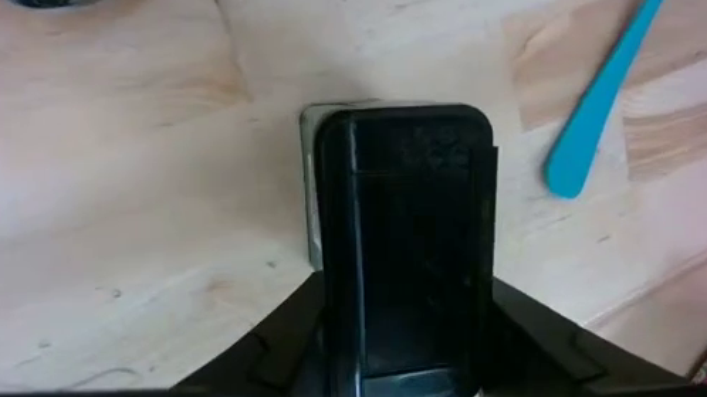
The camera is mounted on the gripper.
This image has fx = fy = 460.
is the point at (481, 58) more distant from the lens than the point at (125, 168)
True or false?

True.

Which sits further from the lens, the point at (44, 335) or the point at (324, 304)?

The point at (44, 335), it's more distant.

Could you figure out which of the point at (577, 173) and the point at (460, 359) is farther away?

The point at (577, 173).

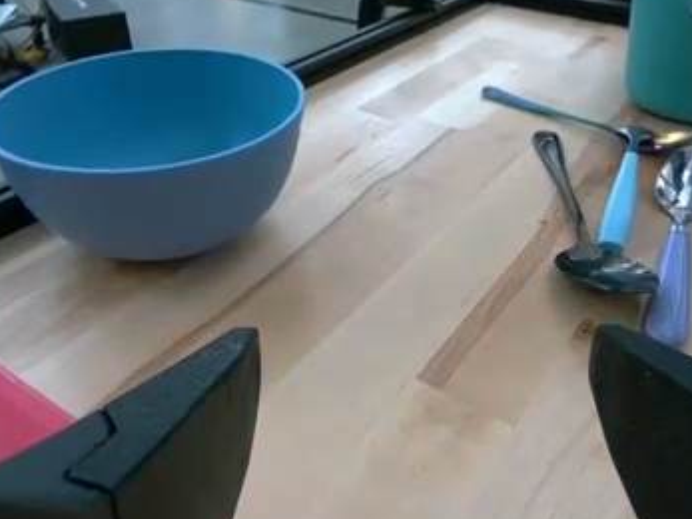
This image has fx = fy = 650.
is the point at (256, 16) more distant from the lens than the point at (601, 354)
True or false?

True.

Which sits further from the lens, the point at (242, 188) or the point at (687, 48)?

The point at (687, 48), it's more distant.

Could you figure out which of the point at (437, 490) and the point at (332, 286) is farther away?

The point at (332, 286).

